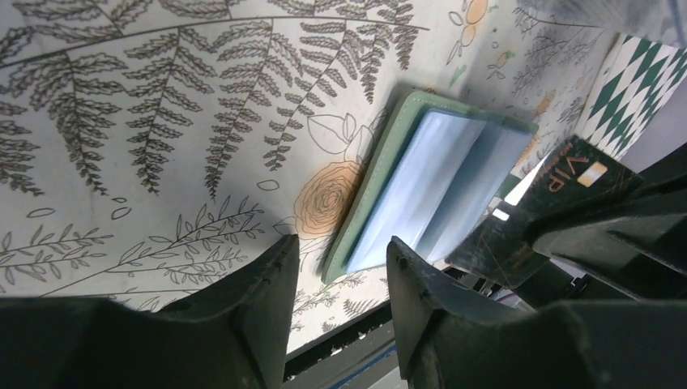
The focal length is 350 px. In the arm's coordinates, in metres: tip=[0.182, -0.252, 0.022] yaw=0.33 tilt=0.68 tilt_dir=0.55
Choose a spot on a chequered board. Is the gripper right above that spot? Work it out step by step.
Chequered board: pixel (640, 77)
Where the gripper would land: (321, 223)
Error right in the image ≈ 0.393 m
Error up in the image ≈ -0.030 m (as if seen from straight overhead; perspective puts the point's pixel above the landing spot)
Image right, in the arm's axes = (cos(yaw), sin(yaw)) = (cos(0.33), sin(0.33)) = (0.946, 0.324)
Image up, in the arm's axes = (-sin(yaw), cos(yaw)) = (-0.324, 0.946)
Move = error right × image right + error up × image up = 0.393 × (0.946, 0.324) + (-0.030) × (-0.324, 0.946) = (0.381, 0.099) m
Goal = tip + move = (0.182, -0.252) + (0.381, 0.099) = (0.563, -0.153) m
Distance to move = √(0.381² + 0.099²) = 0.394 m
Lined up (within 0.02 m)? 0.394 ≥ 0.02, so no
